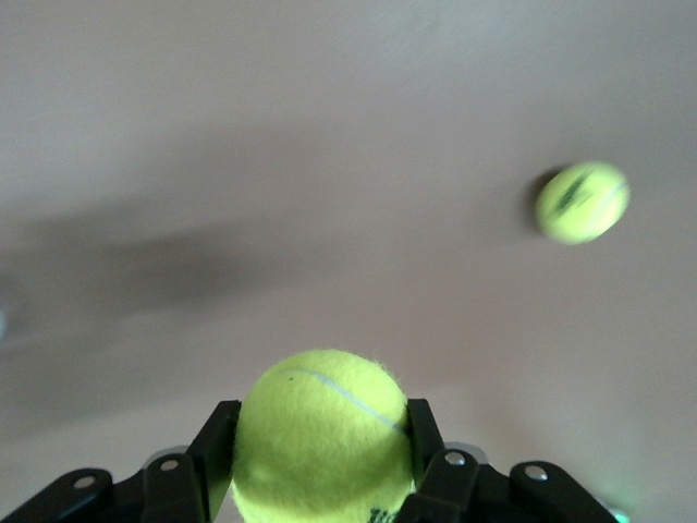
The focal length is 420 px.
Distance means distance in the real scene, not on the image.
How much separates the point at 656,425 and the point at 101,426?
27.66 inches

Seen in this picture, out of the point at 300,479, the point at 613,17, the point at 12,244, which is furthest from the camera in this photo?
the point at 12,244

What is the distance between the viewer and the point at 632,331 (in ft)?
1.607

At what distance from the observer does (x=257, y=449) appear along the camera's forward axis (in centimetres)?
13.1

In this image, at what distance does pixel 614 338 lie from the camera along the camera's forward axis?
19.38 inches

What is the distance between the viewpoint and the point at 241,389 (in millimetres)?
492

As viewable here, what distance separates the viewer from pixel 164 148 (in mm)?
384

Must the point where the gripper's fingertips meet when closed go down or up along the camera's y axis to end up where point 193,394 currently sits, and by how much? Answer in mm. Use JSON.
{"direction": "down", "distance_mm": 95}

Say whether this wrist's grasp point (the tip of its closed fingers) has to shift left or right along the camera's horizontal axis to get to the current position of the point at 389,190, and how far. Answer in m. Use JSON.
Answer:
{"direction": "right", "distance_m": 0.048}

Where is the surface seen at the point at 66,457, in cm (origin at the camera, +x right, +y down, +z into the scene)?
(-34.9, 23.8, 51.2)

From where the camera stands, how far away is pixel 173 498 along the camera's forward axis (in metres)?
0.095

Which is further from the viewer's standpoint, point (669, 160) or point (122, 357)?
point (122, 357)

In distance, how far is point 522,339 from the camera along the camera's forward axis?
48.6 centimetres

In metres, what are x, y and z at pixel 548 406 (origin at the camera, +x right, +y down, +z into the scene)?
(0.249, 0.182, 0.529)

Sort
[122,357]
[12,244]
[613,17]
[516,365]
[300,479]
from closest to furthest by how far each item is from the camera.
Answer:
[300,479] → [613,17] → [12,244] → [122,357] → [516,365]

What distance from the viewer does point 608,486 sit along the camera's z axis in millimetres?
595

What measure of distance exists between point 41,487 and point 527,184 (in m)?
0.680

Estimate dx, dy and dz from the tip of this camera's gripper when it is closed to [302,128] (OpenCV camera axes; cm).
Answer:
(-3.4, -18.3, 21.9)

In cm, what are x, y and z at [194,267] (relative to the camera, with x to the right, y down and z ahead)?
(-16.0, 0.4, 43.0)

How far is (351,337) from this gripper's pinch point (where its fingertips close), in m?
0.309

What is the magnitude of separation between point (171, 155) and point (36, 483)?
0.460 meters

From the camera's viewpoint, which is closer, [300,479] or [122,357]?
[300,479]

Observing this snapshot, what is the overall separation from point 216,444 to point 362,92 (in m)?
0.326

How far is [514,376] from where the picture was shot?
506mm

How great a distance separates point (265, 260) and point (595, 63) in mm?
358

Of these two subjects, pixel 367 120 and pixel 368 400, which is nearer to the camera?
pixel 368 400

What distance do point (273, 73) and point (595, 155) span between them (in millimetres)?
313
